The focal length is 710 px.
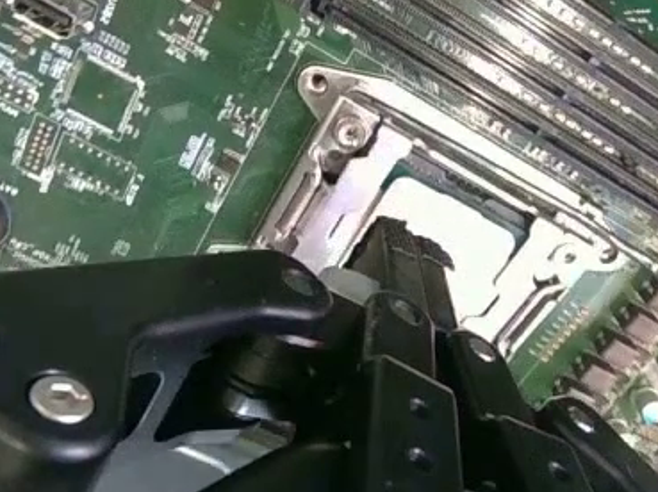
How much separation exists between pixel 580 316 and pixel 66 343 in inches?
6.56

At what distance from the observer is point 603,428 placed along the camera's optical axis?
0.375 feet

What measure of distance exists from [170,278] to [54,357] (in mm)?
25

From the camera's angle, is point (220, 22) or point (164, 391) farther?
point (220, 22)

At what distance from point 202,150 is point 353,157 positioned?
40 millimetres

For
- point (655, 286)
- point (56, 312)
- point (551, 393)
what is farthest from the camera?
point (551, 393)

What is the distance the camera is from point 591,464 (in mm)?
105

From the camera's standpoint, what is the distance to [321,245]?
191 millimetres

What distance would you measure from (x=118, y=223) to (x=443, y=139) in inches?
3.57

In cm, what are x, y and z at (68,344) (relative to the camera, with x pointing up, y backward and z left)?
(-1.1, -7.7, 2.8)

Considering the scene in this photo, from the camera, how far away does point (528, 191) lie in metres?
0.188

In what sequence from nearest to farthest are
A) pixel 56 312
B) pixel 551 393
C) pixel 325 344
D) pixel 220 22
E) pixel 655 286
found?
pixel 56 312
pixel 325 344
pixel 220 22
pixel 655 286
pixel 551 393

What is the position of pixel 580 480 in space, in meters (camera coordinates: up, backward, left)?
(-0.031, -0.090, -0.033)

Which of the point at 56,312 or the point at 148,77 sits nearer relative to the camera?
the point at 56,312

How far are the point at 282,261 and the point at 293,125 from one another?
78 mm

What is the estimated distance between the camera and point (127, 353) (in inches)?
3.14

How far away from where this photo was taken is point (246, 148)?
18.7 centimetres

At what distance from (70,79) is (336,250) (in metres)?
0.079

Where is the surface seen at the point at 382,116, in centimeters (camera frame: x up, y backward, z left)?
(3.2, -17.9, -1.3)

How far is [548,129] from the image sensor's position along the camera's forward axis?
0.594ft

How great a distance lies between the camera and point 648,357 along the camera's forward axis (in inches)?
8.38

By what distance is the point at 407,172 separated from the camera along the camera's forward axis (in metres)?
0.182

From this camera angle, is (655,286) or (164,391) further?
(655,286)
